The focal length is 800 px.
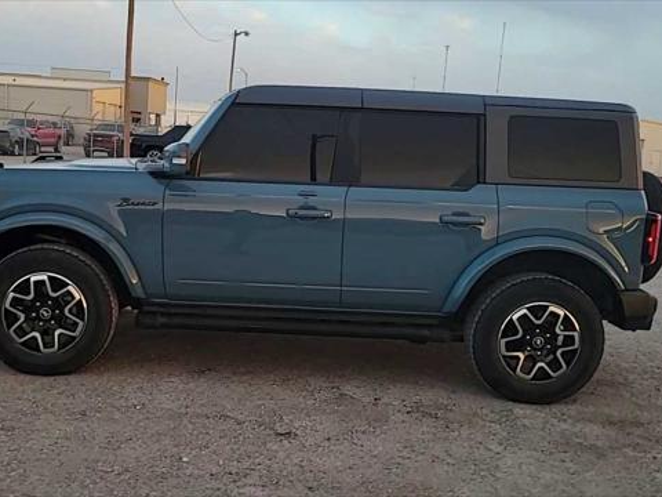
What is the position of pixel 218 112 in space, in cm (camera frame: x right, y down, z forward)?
(-75, -90, 530)

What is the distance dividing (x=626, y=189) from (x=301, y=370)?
8.11 feet

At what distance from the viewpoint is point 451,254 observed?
5.13m

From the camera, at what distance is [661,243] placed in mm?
5538

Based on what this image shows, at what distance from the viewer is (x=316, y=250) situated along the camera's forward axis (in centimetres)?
511

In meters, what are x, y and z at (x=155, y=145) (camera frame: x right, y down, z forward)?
(-2.03, -1.19, 9.21)

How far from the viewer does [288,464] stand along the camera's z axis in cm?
402

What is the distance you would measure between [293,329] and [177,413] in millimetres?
963

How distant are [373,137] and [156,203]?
4.81 ft

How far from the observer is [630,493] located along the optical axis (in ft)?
13.0

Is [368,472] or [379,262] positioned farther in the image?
[379,262]

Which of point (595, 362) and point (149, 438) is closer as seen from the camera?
point (149, 438)

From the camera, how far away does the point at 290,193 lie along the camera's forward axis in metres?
5.11

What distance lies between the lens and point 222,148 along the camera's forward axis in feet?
17.2

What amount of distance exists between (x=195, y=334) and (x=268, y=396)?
156cm

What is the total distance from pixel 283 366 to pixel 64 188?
1.92 m

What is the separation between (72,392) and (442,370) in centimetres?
258

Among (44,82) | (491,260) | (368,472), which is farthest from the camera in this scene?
(44,82)

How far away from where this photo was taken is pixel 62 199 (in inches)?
200

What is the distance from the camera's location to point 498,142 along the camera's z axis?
5239mm

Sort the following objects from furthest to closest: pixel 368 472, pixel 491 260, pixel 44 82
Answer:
pixel 44 82 > pixel 491 260 > pixel 368 472

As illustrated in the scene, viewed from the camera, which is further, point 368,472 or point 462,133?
point 462,133

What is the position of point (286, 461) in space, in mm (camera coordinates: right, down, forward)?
(-227, 1080, 4053)
